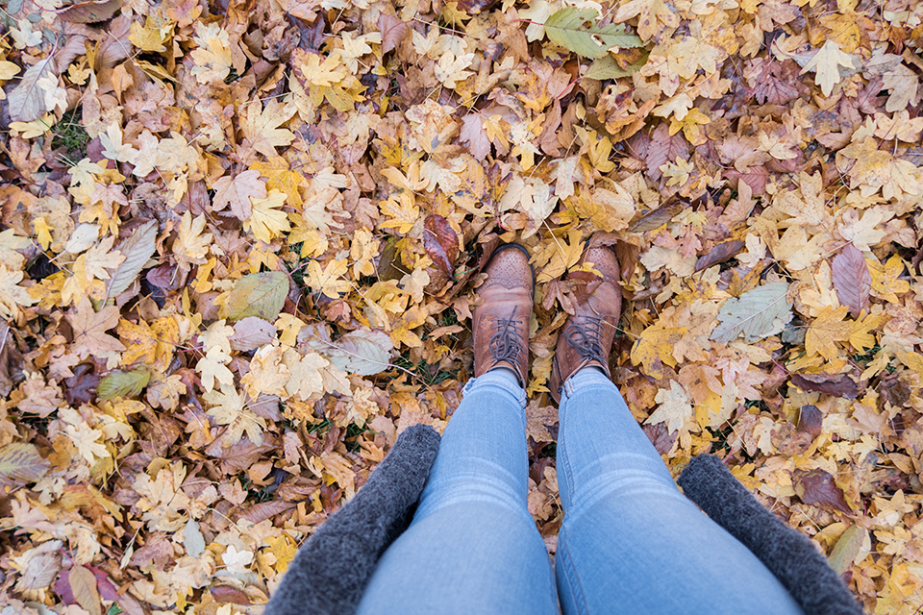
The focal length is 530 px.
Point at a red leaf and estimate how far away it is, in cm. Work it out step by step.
Pixel: (852, 280)
Opposite edges: (847, 245), (858, 317)
Apparent size = sqrt((858 - 847)^2 + (317 - 245)^2) = 73 px
True size: about 10.9 cm
Distance from the camera = focal length * true size / apparent size = 530 * 10.9 / 73 = 79.1 cm
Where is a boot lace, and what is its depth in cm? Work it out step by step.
Pixel: (507, 339)
Opposite edges: (505, 360), (513, 307)
Apparent size = sqrt((513 - 505)^2 + (360 - 307)^2) = 54 px
True size: about 8.6 cm
Distance from the camera = focal length * true size / apparent size = 530 * 8.6 / 54 = 84.4 cm
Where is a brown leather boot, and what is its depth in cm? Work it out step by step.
Pixel: (590, 324)
Opposite edges: (560, 401), (613, 253)
Apparent size = sqrt((613 - 560)^2 + (401 - 253)^2) = 157 px
True size: about 25.8 cm
Distance from the camera = focal length * true size / apparent size = 530 * 25.8 / 157 = 87.1 cm
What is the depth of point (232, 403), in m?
0.85
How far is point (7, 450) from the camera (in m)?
0.86
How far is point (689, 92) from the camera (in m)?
0.77
